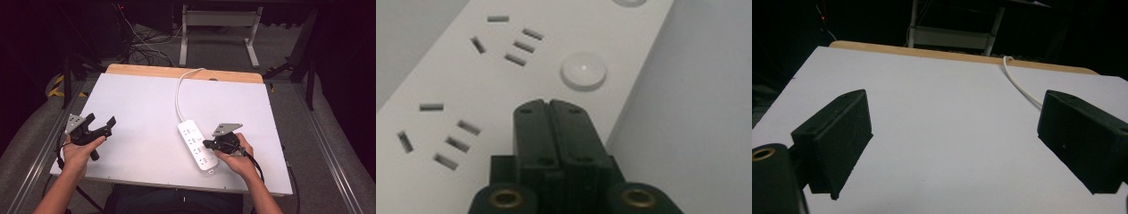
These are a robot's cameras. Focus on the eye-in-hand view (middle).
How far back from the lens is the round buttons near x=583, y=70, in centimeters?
The round buttons near x=583, y=70 sits about 13.4 centimeters away.
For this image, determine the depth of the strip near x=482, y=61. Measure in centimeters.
The depth is 13.3 centimeters.
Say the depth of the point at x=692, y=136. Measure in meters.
Approximately 0.165 meters.
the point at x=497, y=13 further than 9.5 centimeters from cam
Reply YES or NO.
YES.
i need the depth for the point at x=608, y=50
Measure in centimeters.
Around 14.2 centimeters.
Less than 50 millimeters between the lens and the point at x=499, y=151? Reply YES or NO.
NO.
